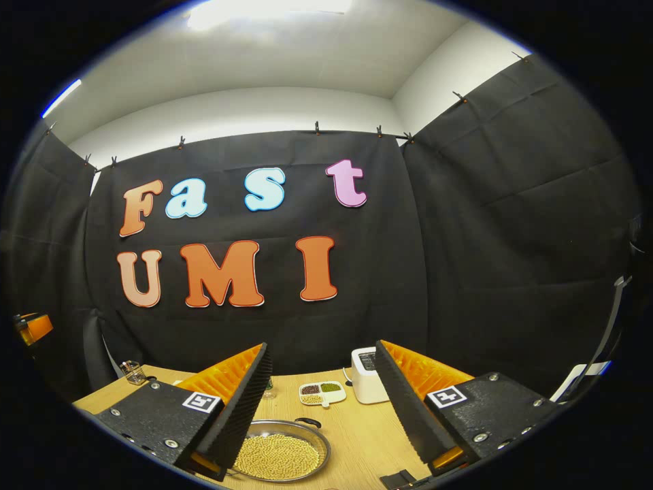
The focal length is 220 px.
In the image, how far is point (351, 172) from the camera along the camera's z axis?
107.5 cm

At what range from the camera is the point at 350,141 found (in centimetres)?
111.9

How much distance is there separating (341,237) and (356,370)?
650 mm

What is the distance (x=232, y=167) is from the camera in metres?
0.956

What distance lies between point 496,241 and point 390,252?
0.510 meters

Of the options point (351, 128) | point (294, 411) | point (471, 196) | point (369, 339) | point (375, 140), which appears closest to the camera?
point (294, 411)

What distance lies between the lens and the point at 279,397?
57.1 centimetres

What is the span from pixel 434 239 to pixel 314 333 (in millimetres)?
769

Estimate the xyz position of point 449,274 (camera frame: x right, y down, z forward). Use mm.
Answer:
(577, 153, 901)

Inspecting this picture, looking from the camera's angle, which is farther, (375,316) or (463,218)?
(375,316)

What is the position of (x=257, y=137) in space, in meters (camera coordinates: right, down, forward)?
(-0.366, -0.661, 1.008)

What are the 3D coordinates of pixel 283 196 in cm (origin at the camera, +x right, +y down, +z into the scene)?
(-19.8, -26.0, 99.0)

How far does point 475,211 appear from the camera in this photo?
0.754 meters

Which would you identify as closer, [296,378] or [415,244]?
[296,378]

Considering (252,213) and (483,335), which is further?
(252,213)

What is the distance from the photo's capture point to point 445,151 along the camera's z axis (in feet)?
2.860

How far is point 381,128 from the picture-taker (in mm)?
1216

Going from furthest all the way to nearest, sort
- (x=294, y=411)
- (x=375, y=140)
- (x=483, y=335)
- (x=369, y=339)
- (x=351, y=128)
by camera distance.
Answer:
(x=351, y=128) > (x=375, y=140) > (x=369, y=339) > (x=483, y=335) > (x=294, y=411)

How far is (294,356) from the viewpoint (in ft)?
2.780

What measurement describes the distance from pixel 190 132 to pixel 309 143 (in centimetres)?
108.7

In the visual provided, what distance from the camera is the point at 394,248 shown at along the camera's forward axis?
40.35 inches

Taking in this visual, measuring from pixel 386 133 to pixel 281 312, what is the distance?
1314 mm

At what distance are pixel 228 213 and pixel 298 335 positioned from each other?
2.283ft
